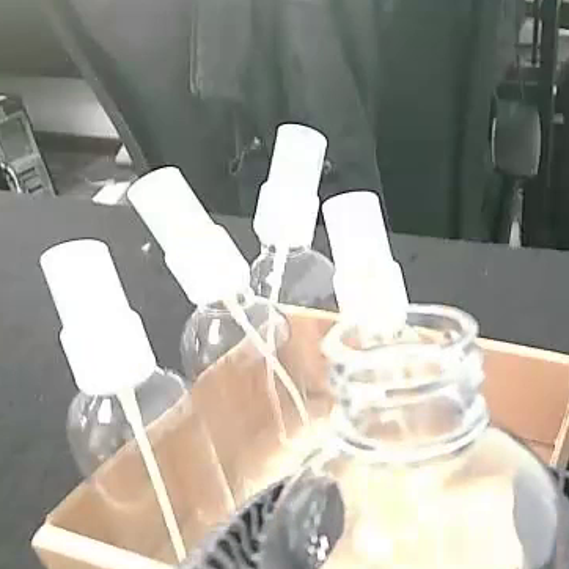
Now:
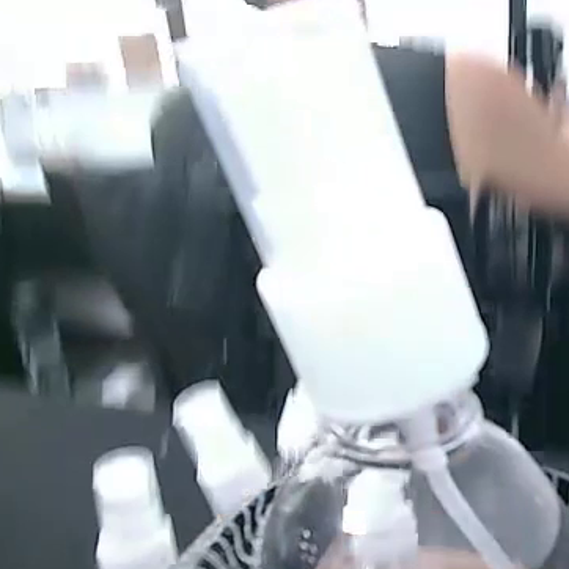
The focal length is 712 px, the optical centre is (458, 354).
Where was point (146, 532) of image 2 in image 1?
[100, 321]
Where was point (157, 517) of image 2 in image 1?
[111, 306]
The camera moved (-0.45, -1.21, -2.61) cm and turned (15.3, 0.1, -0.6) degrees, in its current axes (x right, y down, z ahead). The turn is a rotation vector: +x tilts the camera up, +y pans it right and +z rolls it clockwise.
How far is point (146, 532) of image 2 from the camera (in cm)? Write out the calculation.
Match in image 1: (100, 321)
Lens distortion: small
With the camera's turn undone = (100, 321) rotated by (-15.3, -0.1, 0.6) degrees = (90, 510)
Parallax in x = 90 - 146 = -56 px
Pixels from centre = 90 - 458 = -368 px
Depth = (focal length * move right - pixels from centre * move ahead) / parallax = (712 * (-0.45) - (-368) * (-2.61)) / (-56) = (-320.4 - 960.48) / (-56) = -1280.88 / (-56) = 22.9 cm
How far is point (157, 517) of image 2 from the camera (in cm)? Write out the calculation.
Match in image 1: (111, 306)
Lens distortion: small
With the camera's turn undone = (111, 306) rotated by (-15.3, -0.1, 0.6) degrees = (103, 494)
Parallax in x = 103 - 157 = -54 px
Pixels from centre = 103 - 458 = -355 px
Depth = (focal length * move right - pixels from centre * move ahead) / parallax = (712 * (-0.45) - (-355) * (-2.61)) / (-54) = (-320.4 - 926.55) / (-54) = -1246.95 / (-54) = 23.1 cm
